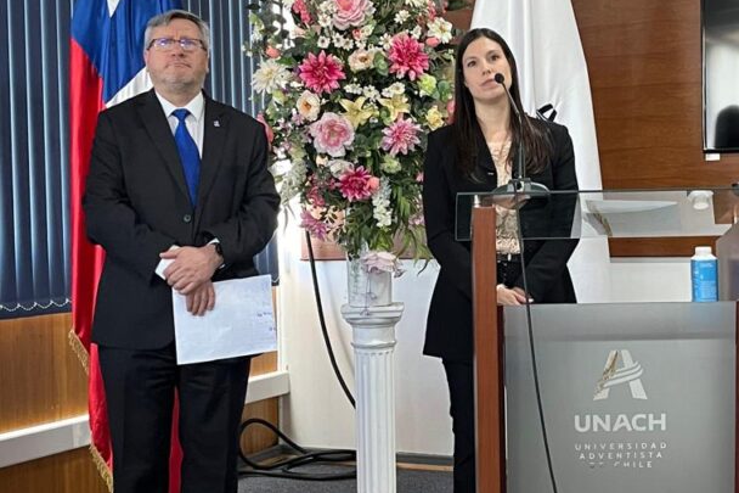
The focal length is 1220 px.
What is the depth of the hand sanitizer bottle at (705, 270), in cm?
264.3
